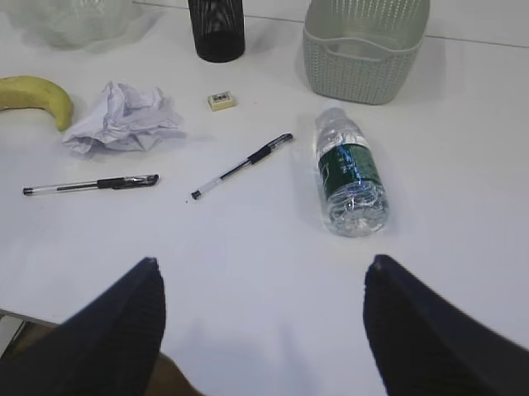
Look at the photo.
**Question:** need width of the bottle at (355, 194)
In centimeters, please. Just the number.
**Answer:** 5.5

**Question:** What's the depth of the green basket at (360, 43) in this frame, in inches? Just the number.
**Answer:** 19.0

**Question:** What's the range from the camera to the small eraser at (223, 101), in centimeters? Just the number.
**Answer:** 54.9

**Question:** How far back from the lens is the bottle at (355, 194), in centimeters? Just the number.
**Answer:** 38.4

